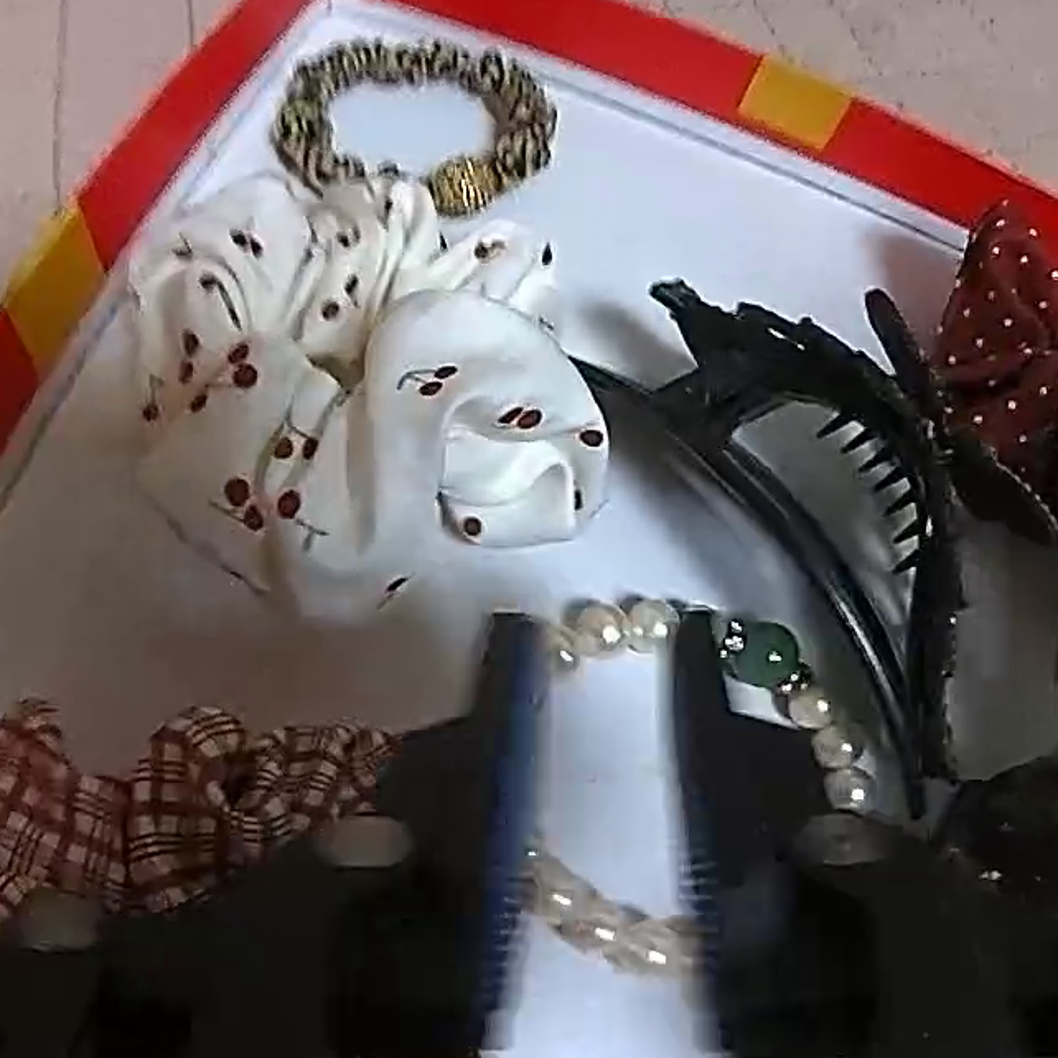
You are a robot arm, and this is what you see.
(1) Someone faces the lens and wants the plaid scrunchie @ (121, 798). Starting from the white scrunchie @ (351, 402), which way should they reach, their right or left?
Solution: right
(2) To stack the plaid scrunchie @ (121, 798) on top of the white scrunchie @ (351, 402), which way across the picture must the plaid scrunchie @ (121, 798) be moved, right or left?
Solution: right
